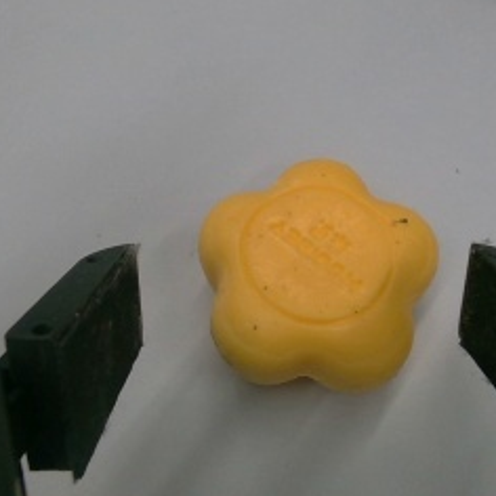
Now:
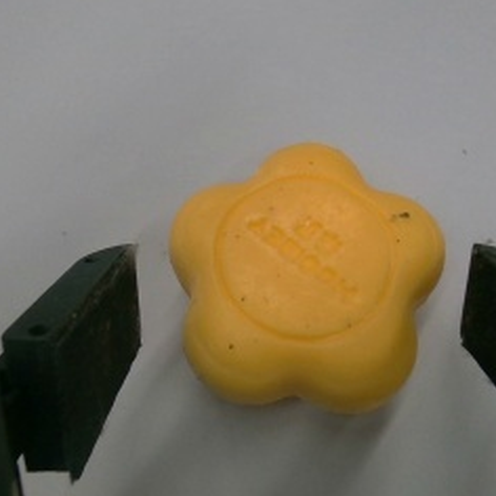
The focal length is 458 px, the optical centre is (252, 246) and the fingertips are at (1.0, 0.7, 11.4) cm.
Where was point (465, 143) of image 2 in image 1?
[459, 163]
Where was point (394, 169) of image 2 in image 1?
[395, 184]
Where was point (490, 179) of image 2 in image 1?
[481, 194]
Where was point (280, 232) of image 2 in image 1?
[297, 233]
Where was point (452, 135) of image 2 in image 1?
[448, 155]
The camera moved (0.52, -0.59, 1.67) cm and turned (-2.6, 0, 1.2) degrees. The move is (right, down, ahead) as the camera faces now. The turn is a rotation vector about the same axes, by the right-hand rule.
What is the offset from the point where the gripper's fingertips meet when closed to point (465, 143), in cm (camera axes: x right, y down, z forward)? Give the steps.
In image 1: (459, 163)
Lens distortion: small
With the camera's turn undone = (459, 163) rotated by (2.6, 0, -1.2) degrees = (459, 137)
Disparity in x = 459 - 465 = -6 px, too small to triangulate
Depth ≈ 14.9 cm
Right of the camera = (x - centre x) × depth / focal length = (465 - 252) × 14.9 / 458 = 6.9 cm
Down from the camera = (y - centre y) × depth / focal length = (143 - 246) × 14.9 / 458 = -3.4 cm
Offset = (right, down, depth) - fingertips = (6.9, -3.4, 14.9) - (1.0, 0.7, 11.4) = (5.9, -4.1, 3.5) cm
If I closed now, would that point be between the fingertips? no
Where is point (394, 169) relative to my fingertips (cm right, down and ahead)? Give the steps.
In image 1: (395, 184)
Lens distortion: small
With the camera's turn undone = (395, 184) rotated by (2.6, 0, -1.2) degrees = (394, 160)
Disparity in y = 160 - 169 = -9 px, too small to triangulate
Depth ≈ 14.6 cm
Right of the camera = (x - centre x) × depth / focal length = (394 - 252) × 14.6 / 458 = 4.5 cm
Down from the camera = (y - centre y) × depth / focal length = (169 - 246) × 14.6 / 458 = -2.5 cm
Offset = (right, down, depth) - fingertips = (4.5, -2.5, 14.6) - (1.0, 0.7, 11.4) = (3.5, -3.2, 3.2) cm
If I closed now, would that point be between the fingertips? no
